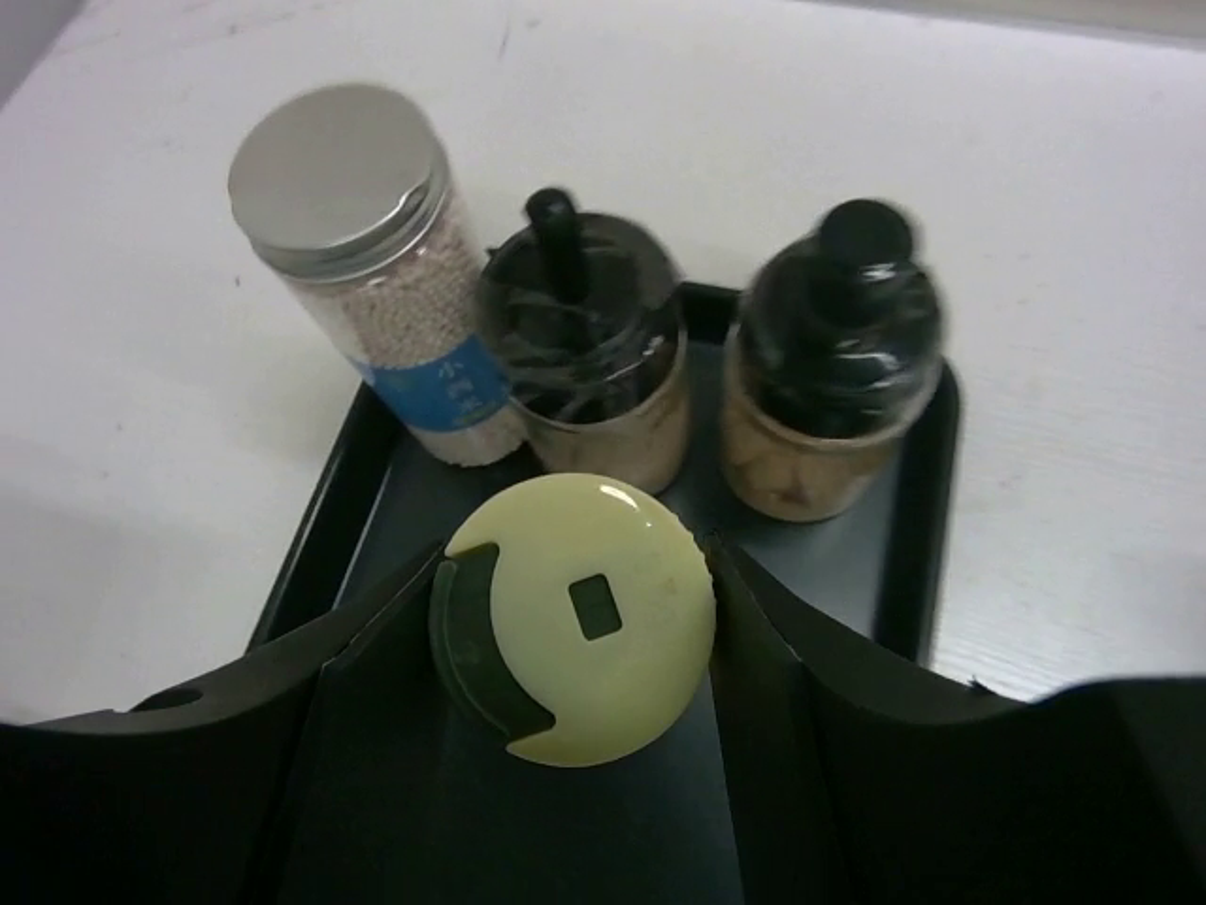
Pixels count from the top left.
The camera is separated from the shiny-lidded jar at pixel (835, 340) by 0.199 m.
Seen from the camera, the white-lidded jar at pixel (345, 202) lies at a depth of 0.188 m.
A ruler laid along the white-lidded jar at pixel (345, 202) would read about 0.150 m.
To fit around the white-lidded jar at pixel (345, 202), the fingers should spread 0.052 m.
